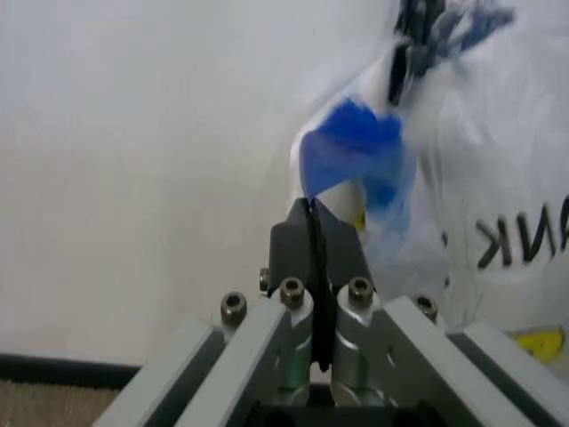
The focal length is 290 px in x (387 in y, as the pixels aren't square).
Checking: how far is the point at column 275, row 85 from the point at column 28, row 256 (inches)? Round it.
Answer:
18
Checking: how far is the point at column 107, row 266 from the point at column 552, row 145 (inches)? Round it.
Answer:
29
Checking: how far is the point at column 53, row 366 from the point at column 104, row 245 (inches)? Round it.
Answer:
10
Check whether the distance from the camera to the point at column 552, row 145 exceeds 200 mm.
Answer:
Yes.
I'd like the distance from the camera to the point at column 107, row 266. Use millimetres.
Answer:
498
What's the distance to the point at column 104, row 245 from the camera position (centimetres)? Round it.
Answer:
49
